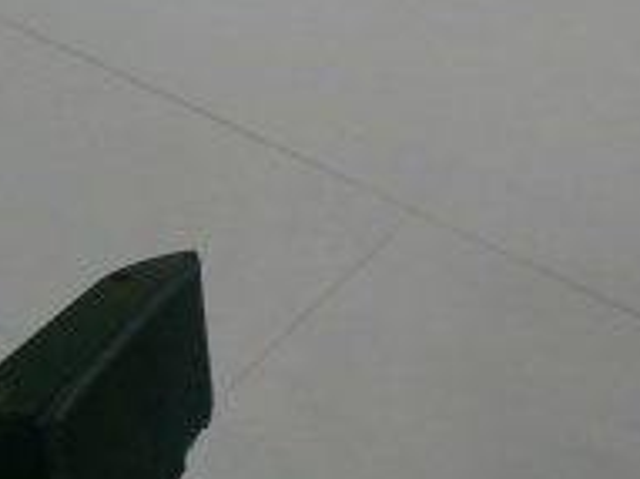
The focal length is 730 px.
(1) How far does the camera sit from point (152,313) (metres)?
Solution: ~0.082 m
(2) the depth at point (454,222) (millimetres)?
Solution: ~199 mm
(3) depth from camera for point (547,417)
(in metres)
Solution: ~0.152 m
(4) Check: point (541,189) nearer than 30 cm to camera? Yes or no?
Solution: yes
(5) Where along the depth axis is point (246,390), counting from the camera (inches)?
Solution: ~6.9 in
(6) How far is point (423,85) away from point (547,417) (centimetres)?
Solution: ~13.2 cm
